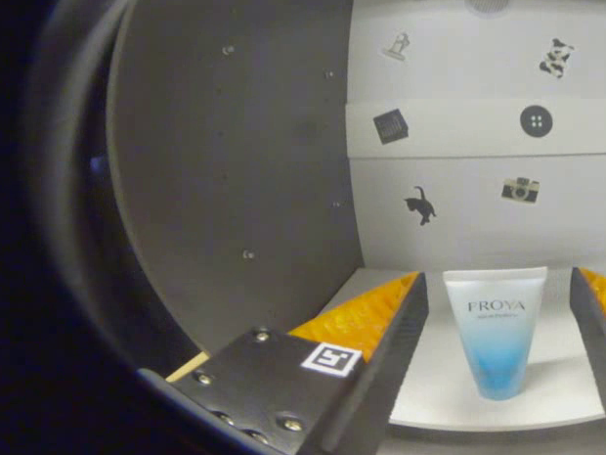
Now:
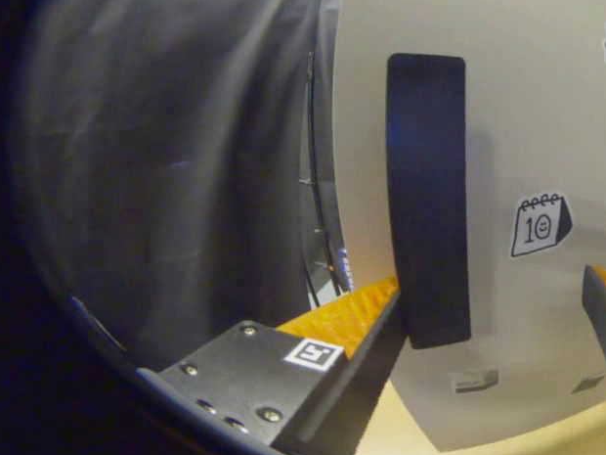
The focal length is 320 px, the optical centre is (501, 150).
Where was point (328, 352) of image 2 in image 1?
on the gripper
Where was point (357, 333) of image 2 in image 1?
on the gripper
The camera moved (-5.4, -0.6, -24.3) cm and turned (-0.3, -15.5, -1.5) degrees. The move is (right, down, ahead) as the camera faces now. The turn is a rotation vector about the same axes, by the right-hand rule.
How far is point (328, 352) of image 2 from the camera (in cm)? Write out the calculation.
In image 1: it moves with the camera, so can't triangulate
Depth by eye ≈ 6.5 cm
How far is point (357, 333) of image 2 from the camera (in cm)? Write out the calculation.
In image 1: it moves with the camera, so can't triangulate
Depth by eye ≈ 8.4 cm
